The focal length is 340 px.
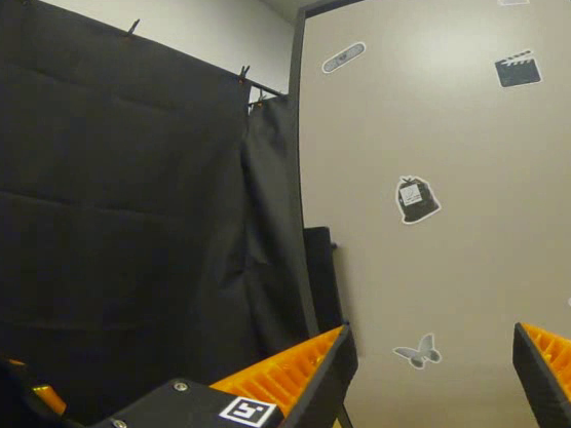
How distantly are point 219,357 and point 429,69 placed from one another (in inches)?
51.27

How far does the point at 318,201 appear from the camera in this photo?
37.7 cm

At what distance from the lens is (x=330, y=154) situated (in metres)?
0.371

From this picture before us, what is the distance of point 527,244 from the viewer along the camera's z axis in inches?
9.28

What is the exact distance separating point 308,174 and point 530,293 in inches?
11.09

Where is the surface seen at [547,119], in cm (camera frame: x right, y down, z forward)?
(23.6, -10.1, 22.0)

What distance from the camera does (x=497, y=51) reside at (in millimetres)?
250

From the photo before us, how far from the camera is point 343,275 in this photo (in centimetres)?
35.6

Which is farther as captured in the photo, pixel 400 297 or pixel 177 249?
pixel 177 249

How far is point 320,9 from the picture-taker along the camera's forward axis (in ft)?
1.340

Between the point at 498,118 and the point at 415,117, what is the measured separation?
0.088 meters

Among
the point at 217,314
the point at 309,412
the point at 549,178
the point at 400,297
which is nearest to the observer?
the point at 309,412

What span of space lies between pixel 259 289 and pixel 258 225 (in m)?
0.277

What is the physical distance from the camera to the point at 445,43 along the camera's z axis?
0.288 metres

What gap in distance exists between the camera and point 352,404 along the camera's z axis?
354 mm

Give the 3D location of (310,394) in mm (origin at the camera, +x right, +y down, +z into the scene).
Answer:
(1, 76, 108)

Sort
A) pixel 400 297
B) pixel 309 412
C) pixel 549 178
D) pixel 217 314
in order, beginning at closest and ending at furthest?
pixel 309 412
pixel 549 178
pixel 400 297
pixel 217 314

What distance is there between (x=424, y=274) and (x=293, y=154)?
0.223 meters

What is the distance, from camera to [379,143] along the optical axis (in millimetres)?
333

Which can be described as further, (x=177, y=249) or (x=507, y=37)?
(x=177, y=249)

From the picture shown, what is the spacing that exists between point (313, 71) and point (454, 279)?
335mm

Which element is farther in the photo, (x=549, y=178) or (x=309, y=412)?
(x=549, y=178)

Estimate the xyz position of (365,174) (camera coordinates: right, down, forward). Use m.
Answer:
(0.085, -0.047, 0.343)
